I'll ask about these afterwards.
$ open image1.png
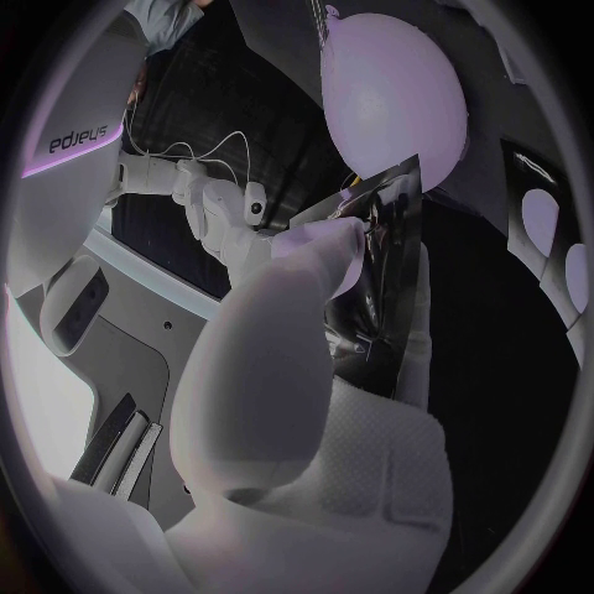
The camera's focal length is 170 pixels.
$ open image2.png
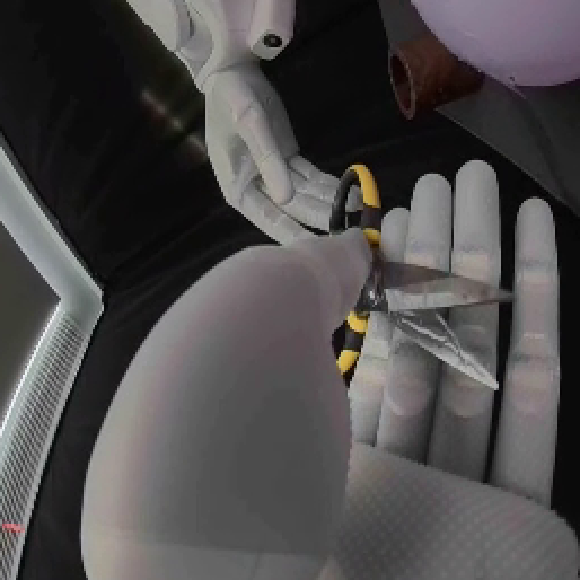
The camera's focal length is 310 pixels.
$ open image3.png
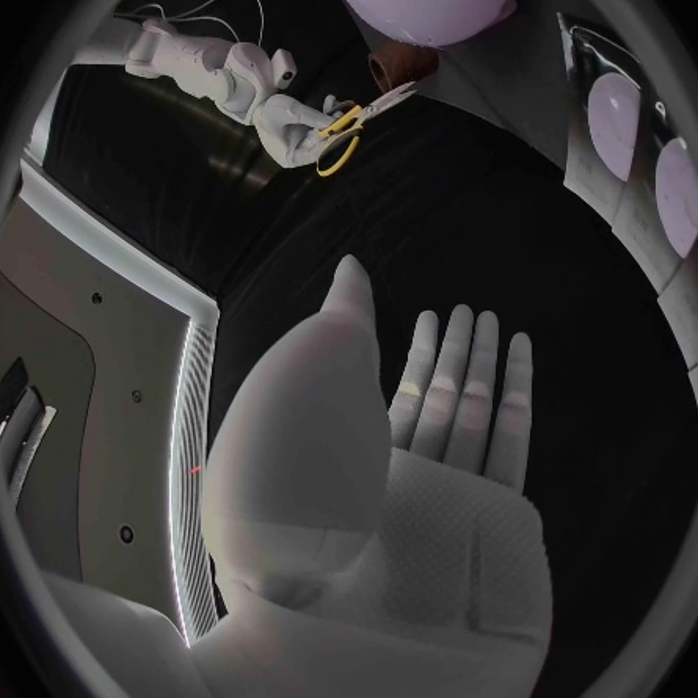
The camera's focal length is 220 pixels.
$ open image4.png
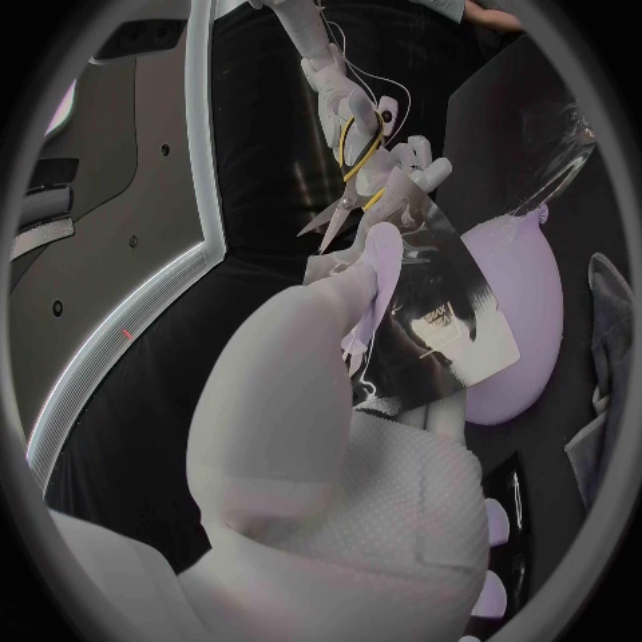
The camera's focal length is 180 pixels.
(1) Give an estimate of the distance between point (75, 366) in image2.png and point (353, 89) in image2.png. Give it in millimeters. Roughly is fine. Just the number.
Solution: 1669
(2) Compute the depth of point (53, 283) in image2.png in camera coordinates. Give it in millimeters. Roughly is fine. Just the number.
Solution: 1325
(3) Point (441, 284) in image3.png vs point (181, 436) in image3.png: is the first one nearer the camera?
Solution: Yes.
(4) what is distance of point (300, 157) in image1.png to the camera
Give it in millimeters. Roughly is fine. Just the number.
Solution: 1056
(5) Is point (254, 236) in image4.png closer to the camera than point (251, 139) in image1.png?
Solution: No.
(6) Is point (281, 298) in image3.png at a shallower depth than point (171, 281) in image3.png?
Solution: Yes.
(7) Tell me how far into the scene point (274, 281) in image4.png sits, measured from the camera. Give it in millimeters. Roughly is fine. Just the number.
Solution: 1310
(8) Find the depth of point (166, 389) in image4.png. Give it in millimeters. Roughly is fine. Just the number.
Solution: 720
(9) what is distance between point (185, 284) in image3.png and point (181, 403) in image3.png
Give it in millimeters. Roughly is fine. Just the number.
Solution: 762
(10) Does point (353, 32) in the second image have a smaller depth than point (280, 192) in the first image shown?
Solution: Yes.
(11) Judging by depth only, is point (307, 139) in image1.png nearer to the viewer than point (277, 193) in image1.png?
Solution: Yes.
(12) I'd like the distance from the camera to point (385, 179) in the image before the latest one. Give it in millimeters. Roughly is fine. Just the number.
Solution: 788
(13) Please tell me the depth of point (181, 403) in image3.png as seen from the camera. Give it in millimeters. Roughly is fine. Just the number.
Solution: 1136
